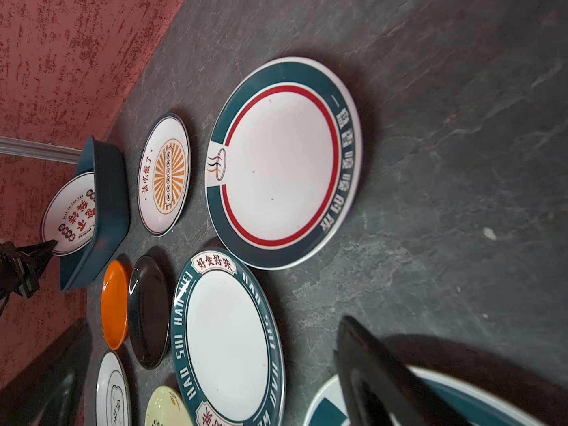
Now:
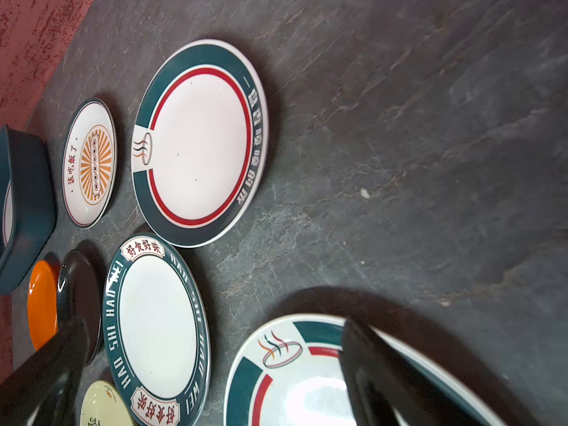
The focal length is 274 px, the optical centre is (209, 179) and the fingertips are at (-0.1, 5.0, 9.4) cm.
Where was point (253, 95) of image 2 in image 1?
[343, 115]
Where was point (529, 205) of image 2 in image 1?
out of view
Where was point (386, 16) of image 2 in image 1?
[525, 24]
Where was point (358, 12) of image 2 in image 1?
[483, 21]
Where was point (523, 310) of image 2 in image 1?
out of view
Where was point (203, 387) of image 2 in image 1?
[275, 420]
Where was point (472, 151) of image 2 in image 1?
out of view
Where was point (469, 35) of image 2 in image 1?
out of view
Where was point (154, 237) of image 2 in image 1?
[225, 253]
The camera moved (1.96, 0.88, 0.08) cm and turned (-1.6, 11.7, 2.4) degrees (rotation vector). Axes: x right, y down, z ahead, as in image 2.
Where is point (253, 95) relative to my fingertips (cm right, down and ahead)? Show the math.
In image 1: (343, 115)
Lens distortion: small
Corrected for the turn = (343, 115) rotated by (1.6, -11.7, -2.4) degrees = (277, 108)
Parallax in x = 277 - 253 = 24 px
Pixels from centre = 277 - 209 = 68 px
Depth = (focal length · move right - pixels from centre · move ahead) / parallax = (274 · 1.96 - 68 · 0.08) / 24 = (537.04 - 5.44) / 24 = 531.6 / 24 = 22.2 cm
Right of the camera ≈ 3.6 cm
Down from the camera ≈ -6.4 cm
From the fingertips = (right, down, depth) - fingertips = (3.6, -6.4, 22.2) - (-0.1, 5.0, 9.4) = (3.7, -11.4, 12.8) cm
Between the fingers? no
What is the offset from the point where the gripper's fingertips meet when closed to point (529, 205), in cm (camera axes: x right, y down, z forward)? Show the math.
In image 1: out of view, so can't triangulate
Depth by eye ≈ 12.6 cm
Right of the camera = (x - centre x) · depth / focal length = (529 - 209) · 12.6 / 274 = 14.7 cm
Down from the camera = (y - centre y) · depth / focal length = (205 - 179) · 12.6 / 274 = 1.2 cm
From the fingertips = (right, down, depth) - fingertips = (14.7, 1.2, 12.6) - (-0.1, 5.0, 9.4) = (14.8, -3.8, 3.2) cm
Between the fingers? no
